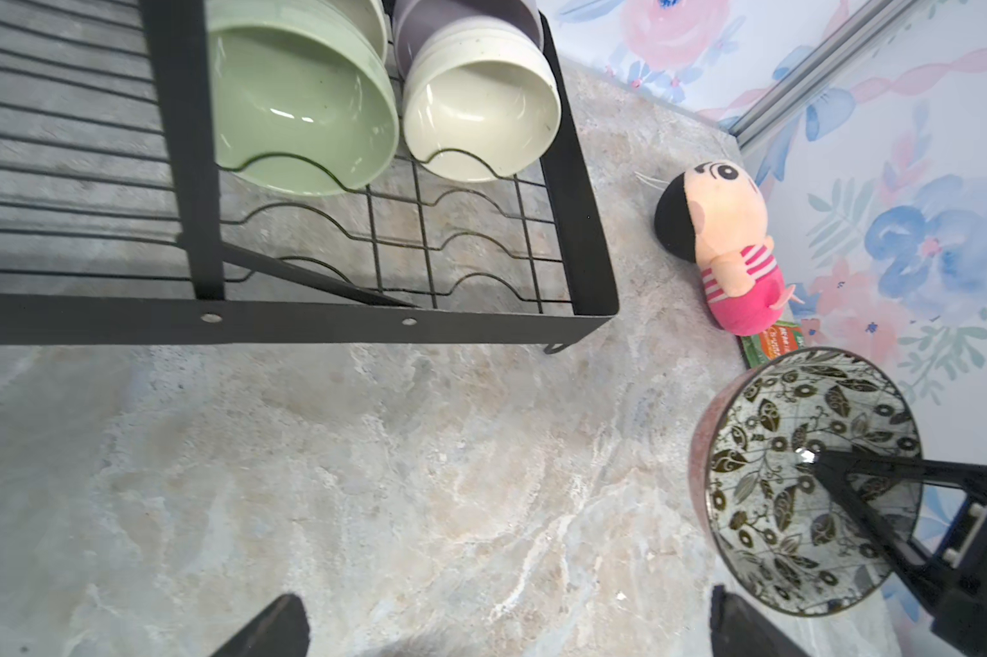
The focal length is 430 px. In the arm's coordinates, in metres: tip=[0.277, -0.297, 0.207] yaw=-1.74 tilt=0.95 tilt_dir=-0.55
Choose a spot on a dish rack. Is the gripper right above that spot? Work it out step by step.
Dish rack: at (81, 230)
Spot straight below the gripper: (361, 576)
Offset right in the picture ≈ -0.172 m
Offset up in the picture ≈ 0.167 m
Picture right, in the arm's axes = (cos(yaw), sin(yaw)) = (cos(-1.74), sin(-1.74)) = (-0.168, -0.986)
Picture up, in the arm's axes = (-sin(yaw), cos(yaw)) = (0.986, -0.168)
Move = offset right × picture right + offset up × picture up = -0.172 × (-0.168, -0.986) + 0.167 × (0.986, -0.168) = (0.194, 0.142) m
Target = tip + move = (0.277, -0.297) + (0.194, 0.142) = (0.471, -0.155) m
Distance to move = √(0.194² + 0.142²) = 0.240 m
Lined up (within 0.02 m)? 0.240 ≥ 0.02, so no
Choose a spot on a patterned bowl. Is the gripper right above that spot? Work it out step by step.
Patterned bowl: at (818, 401)
Spot straight below the gripper: (361, 576)
Offset right in the picture ≈ 0.212 m
Offset up in the picture ≈ 0.086 m
Picture right, in the arm's axes = (cos(yaw), sin(yaw)) = (cos(-1.74), sin(-1.74)) = (-0.168, -0.986)
Picture up, in the arm's axes = (-sin(yaw), cos(yaw)) = (0.986, -0.168)
Move = offset right × picture right + offset up × picture up = 0.212 × (-0.168, -0.986) + 0.086 × (0.986, -0.168) = (0.049, -0.223) m
Target = tip + move = (0.277, -0.297) + (0.049, -0.223) = (0.326, -0.520) m
Distance to move = √(0.049² + (-0.223)²) = 0.228 m
Lined up (within 0.02 m)? 0.228 ≥ 0.02, so no
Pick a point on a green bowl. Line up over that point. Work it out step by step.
Green bowl: at (300, 83)
Spot straight below the gripper: (361, 576)
Offset right in the picture ≈ -0.080 m
Offset up in the picture ≈ 0.263 m
Picture right, in the arm's axes = (cos(yaw), sin(yaw)) = (cos(-1.74), sin(-1.74)) = (-0.168, -0.986)
Picture up, in the arm's axes = (-sin(yaw), cos(yaw)) = (0.986, -0.168)
Move = offset right × picture right + offset up × picture up = -0.080 × (-0.168, -0.986) + 0.263 × (0.986, -0.168) = (0.273, 0.035) m
Target = tip + move = (0.277, -0.297) + (0.273, 0.035) = (0.550, -0.262) m
Distance to move = √(0.273² + 0.035²) = 0.275 m
Lined up already (within 0.02 m)? 0.275 ≥ 0.02, so no
